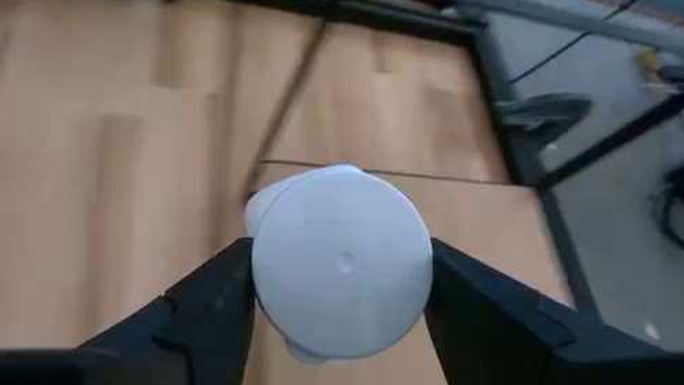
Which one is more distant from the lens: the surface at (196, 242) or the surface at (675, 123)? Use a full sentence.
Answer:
Ranking the surface at (196, 242) and the surface at (675, 123) by depth, the farther comes out as the surface at (675, 123).
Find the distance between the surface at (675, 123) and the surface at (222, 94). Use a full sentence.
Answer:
A straight line from the surface at (675, 123) to the surface at (222, 94) would be 247.3 centimeters long.
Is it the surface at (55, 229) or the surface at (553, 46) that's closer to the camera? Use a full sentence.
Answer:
Of the surface at (55, 229) and the surface at (553, 46), the lower depth value goes to the surface at (55, 229).
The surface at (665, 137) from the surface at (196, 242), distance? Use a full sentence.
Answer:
A straight line from the surface at (665, 137) to the surface at (196, 242) would be 238.9 centimeters long.
